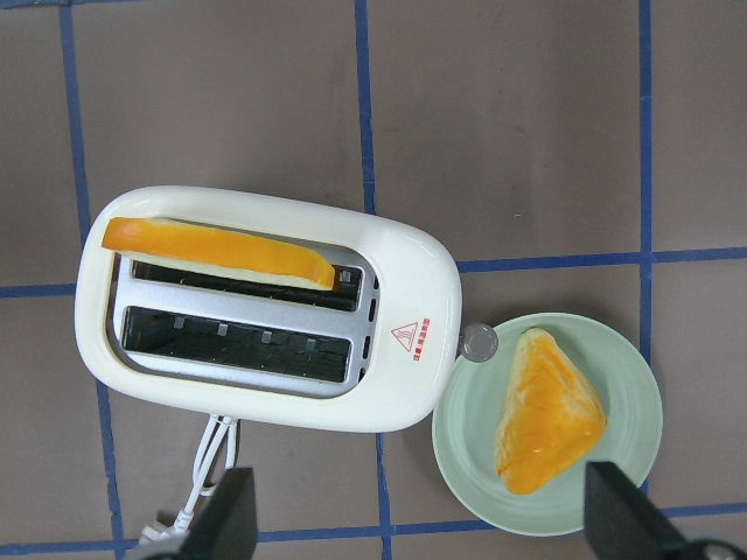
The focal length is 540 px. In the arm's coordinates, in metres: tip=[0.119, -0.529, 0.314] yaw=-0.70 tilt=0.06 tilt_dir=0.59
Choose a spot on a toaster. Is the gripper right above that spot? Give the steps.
Toaster: at (354, 356)
Going straight down, the gripper lands at: (393, 368)
Gap right in the image ≈ -0.022 m
Gap up in the image ≈ 0.006 m
Image right, in the arm's axes = (cos(yaw), sin(yaw)) = (cos(-0.70), sin(-0.70)) = (0.765, -0.644)
Image up, in the arm's axes = (-sin(yaw), cos(yaw)) = (0.644, 0.765)
Move = gap right × image right + gap up × image up = -0.022 × (0.765, -0.644) + 0.006 × (0.644, 0.765) = (-0.013, 0.019) m
New position = tip + move = (0.119, -0.529) + (-0.013, 0.019) = (0.106, -0.510) m
Distance to move = √((-0.013)² + 0.019²) = 0.023 m
Lined up (within 0.02 m)? 0.023 ≥ 0.02, so no
